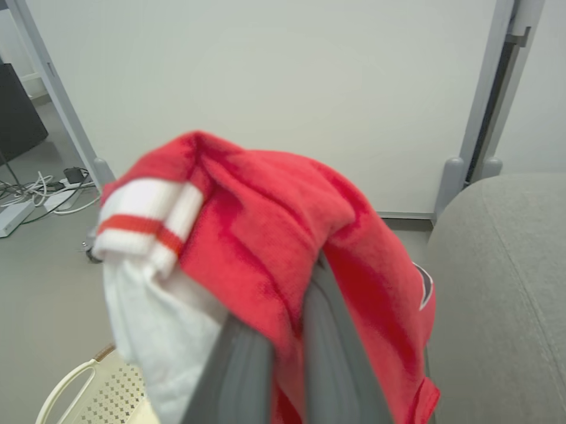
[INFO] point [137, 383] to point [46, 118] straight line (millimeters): 2492
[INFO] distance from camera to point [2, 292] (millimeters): 793
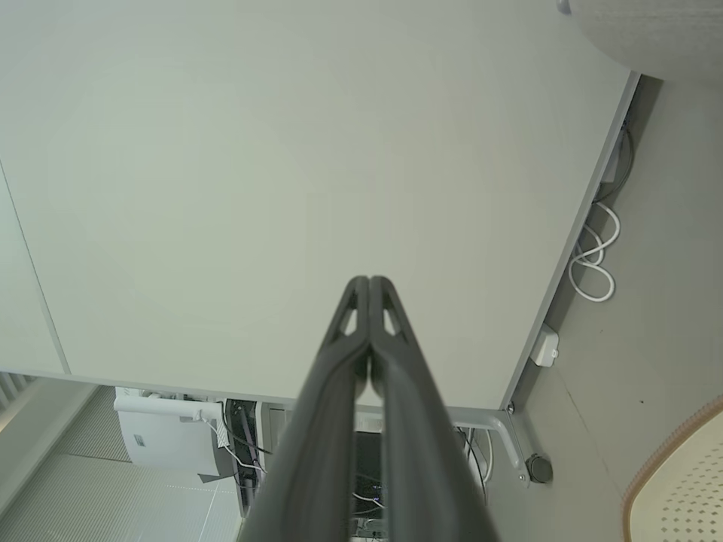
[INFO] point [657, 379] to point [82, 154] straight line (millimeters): 1099
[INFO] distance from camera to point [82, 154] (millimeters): 686
